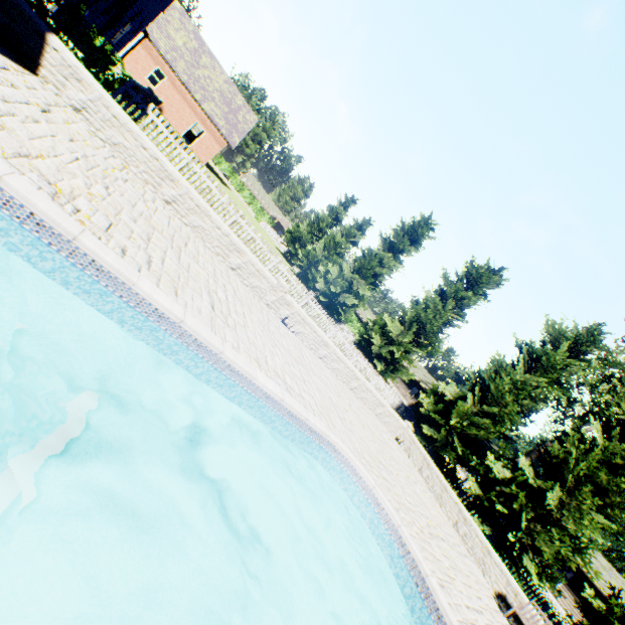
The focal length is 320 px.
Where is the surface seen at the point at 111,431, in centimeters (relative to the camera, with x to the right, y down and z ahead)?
(-340, 201, 547)

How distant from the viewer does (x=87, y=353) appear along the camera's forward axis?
4.70m

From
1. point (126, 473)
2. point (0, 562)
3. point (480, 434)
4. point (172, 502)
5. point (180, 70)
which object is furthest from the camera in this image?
point (180, 70)

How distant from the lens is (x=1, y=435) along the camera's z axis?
401cm

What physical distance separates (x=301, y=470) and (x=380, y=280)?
24078 millimetres

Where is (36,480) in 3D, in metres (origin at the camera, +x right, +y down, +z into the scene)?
(-3.59, 2.19, 4.22)

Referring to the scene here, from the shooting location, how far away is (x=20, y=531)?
375cm

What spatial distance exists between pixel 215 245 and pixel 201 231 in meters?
0.52

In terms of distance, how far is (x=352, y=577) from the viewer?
283 inches

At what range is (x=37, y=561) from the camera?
371 centimetres

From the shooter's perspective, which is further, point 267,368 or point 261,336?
point 261,336

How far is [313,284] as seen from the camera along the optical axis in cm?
3730

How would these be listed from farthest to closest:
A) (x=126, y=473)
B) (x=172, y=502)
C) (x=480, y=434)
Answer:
(x=480, y=434), (x=172, y=502), (x=126, y=473)

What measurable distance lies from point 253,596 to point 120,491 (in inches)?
124

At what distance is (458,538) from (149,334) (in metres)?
13.9

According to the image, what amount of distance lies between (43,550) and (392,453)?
36.4 feet

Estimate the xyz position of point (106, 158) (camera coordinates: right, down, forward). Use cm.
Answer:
(-443, -331, 692)

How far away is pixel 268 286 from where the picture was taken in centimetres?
1049

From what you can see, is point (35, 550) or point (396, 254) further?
point (396, 254)

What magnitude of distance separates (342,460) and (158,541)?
400cm

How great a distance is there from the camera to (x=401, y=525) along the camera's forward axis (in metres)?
7.16

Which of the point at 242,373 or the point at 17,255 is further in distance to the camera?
the point at 242,373

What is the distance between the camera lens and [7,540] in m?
3.61
